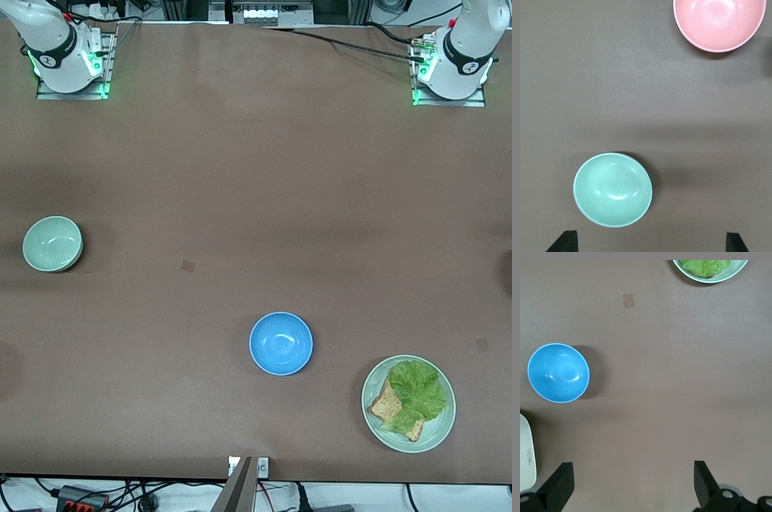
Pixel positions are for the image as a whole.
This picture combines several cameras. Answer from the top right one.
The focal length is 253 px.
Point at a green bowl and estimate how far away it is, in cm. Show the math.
Position in the image: (612, 190)
Endpoints: (573, 190), (652, 190)
Span in pixels = 652 − 573 = 79 px
Real span ≈ 13.7 cm
Distance from the camera = focal length × real span ÷ span in pixels = 253 × 13.7 ÷ 79 = 43.9 cm
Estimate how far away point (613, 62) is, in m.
0.436
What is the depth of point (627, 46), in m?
0.430
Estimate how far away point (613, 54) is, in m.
0.434
